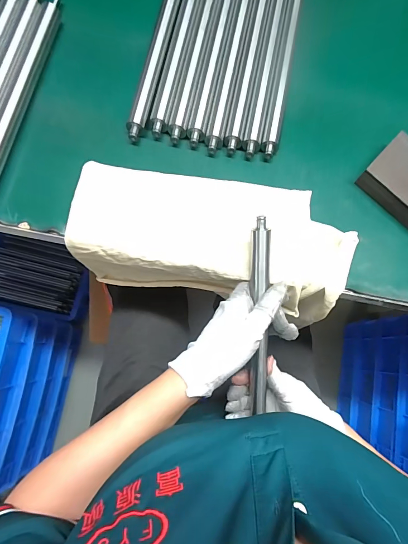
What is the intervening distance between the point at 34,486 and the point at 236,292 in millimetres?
245

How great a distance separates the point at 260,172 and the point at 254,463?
28.6cm

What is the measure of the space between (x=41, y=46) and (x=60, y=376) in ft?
2.550

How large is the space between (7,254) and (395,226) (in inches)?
40.17

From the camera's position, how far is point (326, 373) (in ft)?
3.303

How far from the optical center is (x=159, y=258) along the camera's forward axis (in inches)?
12.63

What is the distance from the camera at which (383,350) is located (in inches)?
31.66

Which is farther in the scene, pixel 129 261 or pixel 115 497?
pixel 129 261

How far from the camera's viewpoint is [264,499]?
0.180 meters

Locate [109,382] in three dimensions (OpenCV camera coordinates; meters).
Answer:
(-0.128, 0.153, 0.426)

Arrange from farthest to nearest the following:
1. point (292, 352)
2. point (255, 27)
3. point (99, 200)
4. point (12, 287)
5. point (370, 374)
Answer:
point (12, 287) > point (370, 374) > point (292, 352) > point (255, 27) > point (99, 200)

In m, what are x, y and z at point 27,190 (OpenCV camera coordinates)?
(-0.170, -0.076, 0.327)

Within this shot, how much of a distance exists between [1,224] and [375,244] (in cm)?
37.9

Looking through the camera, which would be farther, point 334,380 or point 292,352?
point 334,380

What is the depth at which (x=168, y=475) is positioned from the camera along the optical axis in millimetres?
197

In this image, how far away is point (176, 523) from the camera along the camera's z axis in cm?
16.8

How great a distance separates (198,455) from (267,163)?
11.73 inches

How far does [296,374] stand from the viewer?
0.487 metres

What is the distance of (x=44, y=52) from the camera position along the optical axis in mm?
371

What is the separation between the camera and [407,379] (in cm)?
69.1

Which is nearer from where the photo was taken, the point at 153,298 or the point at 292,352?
the point at 153,298

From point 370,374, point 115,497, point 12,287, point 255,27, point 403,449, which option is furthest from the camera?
point 12,287

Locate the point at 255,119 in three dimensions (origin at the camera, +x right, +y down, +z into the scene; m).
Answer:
(0.057, -0.161, 0.355)
